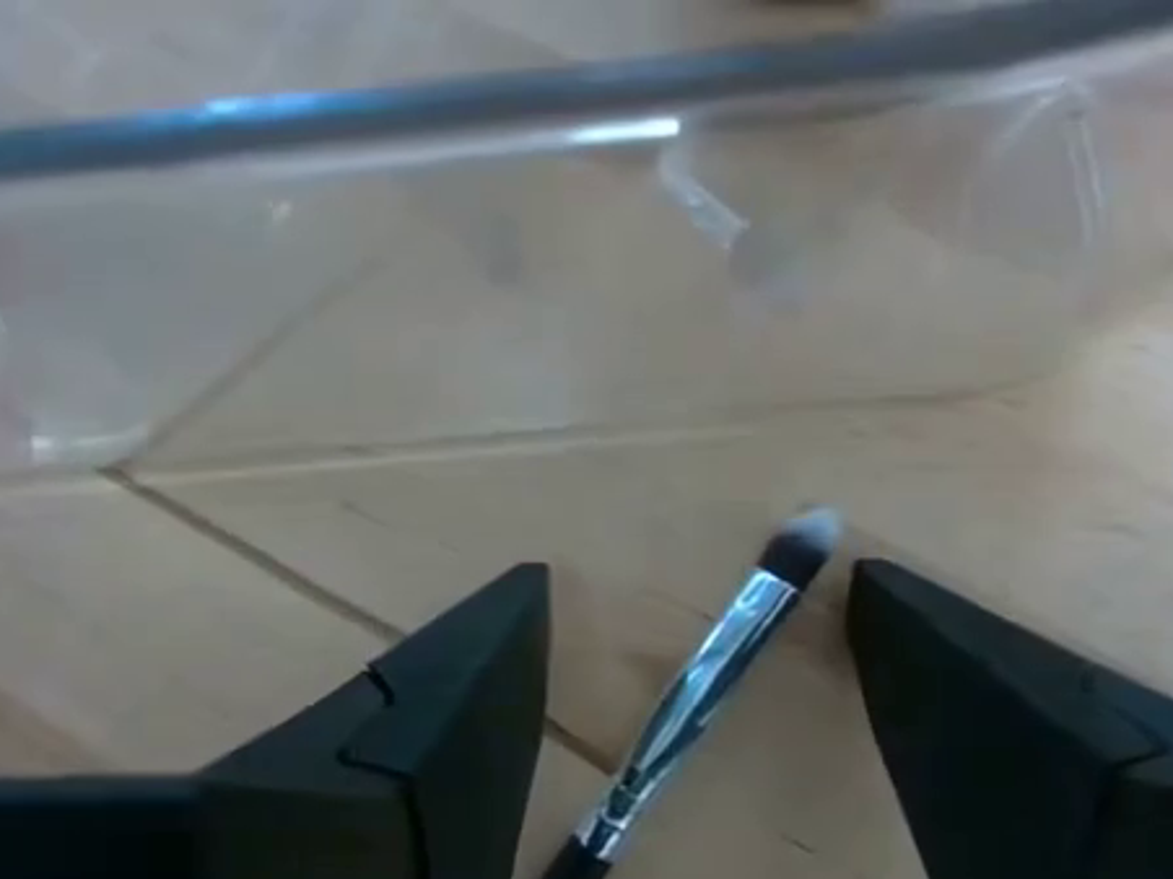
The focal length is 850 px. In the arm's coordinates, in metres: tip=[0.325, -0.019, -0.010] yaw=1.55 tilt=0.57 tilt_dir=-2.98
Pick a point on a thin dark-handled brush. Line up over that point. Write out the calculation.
Thin dark-handled brush: at (712, 680)
Where the gripper would land: (723, 603)
Gap right in the image ≈ -0.001 m
Gap up in the image ≈ -0.010 m
Image right, in the arm's axes = (cos(yaw), sin(yaw)) = (cos(1.55), sin(1.55)) = (0.021, 1.000)
Image up, in the arm's axes = (-sin(yaw), cos(yaw)) = (-1.000, 0.021)
Move = gap right · image right + gap up · image up = -0.001 · (0.021, 1.000) + (-0.010) · (-1.000, 0.021) = (0.010, -0.001) m
Goal = tip + move = (0.325, -0.019) + (0.010, -0.001) = (0.335, -0.020) m
Length of the move = √(0.010² + (-0.001)²) = 0.010 m
Already lined up (within 0.02 m)? 0.010 < 0.02, so yes
